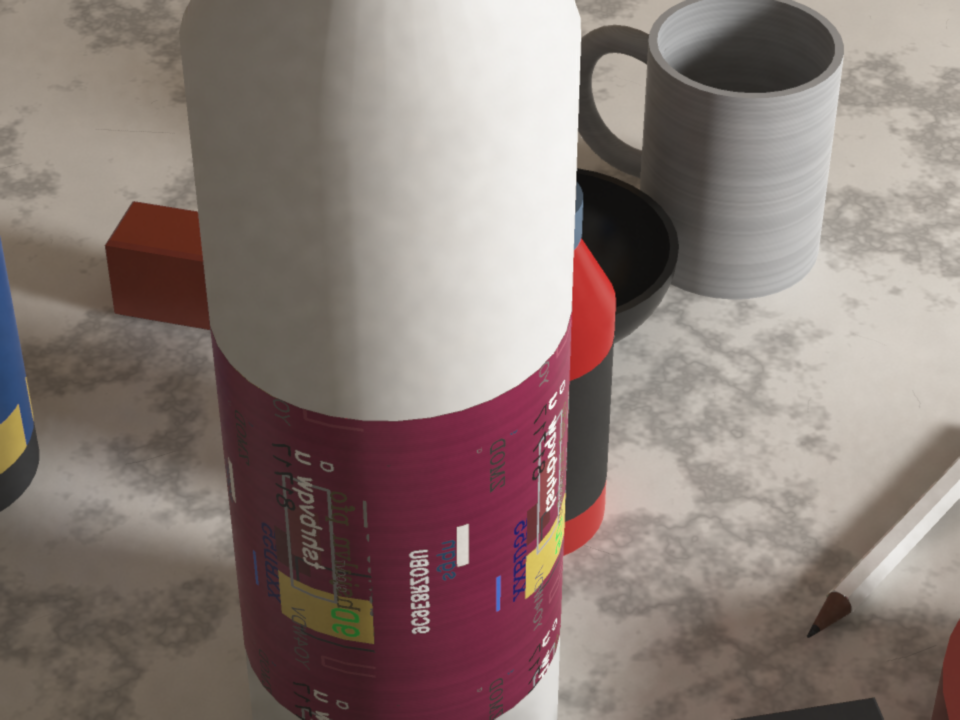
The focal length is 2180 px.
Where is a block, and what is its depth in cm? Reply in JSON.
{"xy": [158, 266], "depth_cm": 74.4}
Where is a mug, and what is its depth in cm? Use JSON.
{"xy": [728, 143], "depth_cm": 72.9}
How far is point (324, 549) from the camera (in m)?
0.528
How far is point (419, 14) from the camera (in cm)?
44.0
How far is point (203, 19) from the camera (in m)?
0.463
